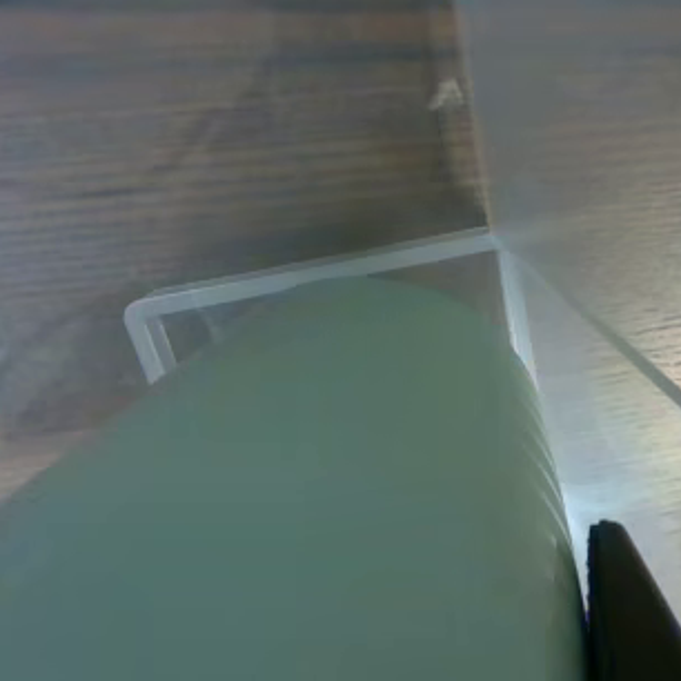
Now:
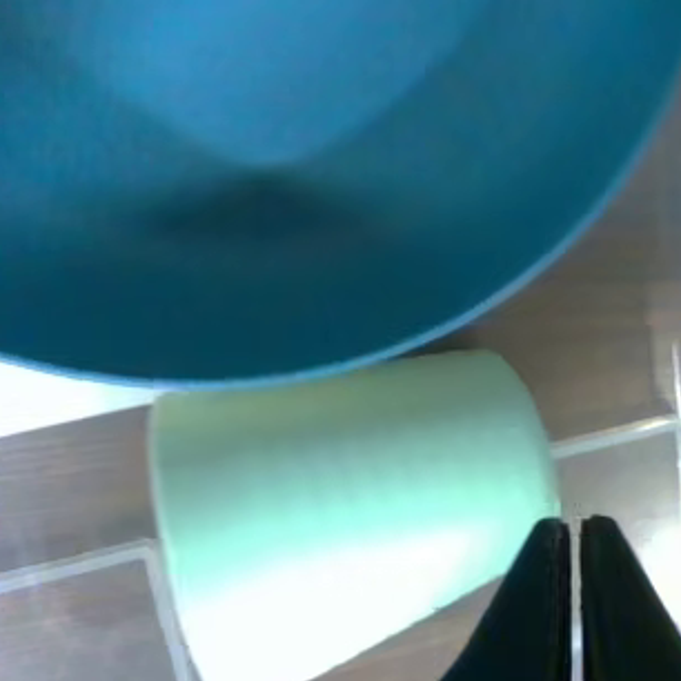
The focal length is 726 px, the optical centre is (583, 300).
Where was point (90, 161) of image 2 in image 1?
out of view
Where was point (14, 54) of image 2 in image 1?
out of view
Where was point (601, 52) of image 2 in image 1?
out of view
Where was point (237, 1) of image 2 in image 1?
out of view
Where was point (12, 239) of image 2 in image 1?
out of view
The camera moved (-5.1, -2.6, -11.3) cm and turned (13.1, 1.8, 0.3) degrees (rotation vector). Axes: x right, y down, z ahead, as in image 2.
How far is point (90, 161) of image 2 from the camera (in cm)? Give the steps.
Match in image 1: out of view, so can't triangulate
Estimated depth ~ 17.4 cm
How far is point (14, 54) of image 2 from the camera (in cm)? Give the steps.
Match in image 1: out of view, so can't triangulate
Estimated depth ~ 16.7 cm
